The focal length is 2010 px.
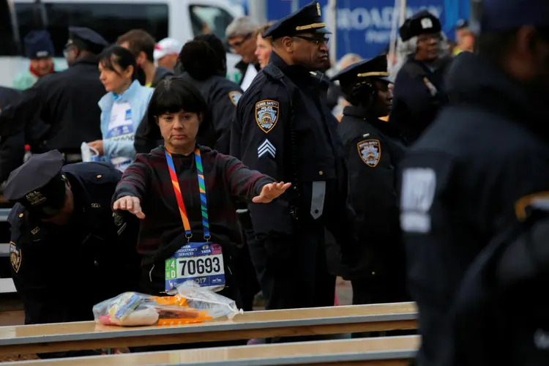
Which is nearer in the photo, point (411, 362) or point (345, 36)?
point (411, 362)

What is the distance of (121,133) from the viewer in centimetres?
1314

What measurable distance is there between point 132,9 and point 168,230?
84.7 feet

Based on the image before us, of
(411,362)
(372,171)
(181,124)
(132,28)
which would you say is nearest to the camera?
(411,362)

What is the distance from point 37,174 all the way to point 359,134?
325 cm

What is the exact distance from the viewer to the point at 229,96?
43.4ft

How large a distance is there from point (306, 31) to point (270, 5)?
28.1m

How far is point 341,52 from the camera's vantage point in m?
35.0

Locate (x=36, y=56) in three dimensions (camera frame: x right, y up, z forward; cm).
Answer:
(-250, 132, 2108)

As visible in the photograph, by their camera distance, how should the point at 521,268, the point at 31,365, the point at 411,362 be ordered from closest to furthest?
the point at 521,268, the point at 411,362, the point at 31,365

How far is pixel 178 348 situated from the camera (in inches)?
355

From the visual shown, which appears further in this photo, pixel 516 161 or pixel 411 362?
pixel 411 362

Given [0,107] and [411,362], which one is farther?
[0,107]

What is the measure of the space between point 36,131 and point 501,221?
1227 cm

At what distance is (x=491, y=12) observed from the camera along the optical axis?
3.88 m

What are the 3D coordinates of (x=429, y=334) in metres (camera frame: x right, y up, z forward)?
(0.31, -0.30, 4.00)

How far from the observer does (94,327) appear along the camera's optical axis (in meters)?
8.33

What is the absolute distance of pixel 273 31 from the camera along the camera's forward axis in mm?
10687

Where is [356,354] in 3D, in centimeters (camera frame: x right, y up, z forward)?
(30, -62, 724)

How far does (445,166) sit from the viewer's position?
3.85 meters

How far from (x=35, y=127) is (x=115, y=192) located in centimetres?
762

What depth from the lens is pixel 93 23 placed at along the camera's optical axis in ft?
112

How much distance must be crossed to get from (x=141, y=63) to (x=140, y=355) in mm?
8967
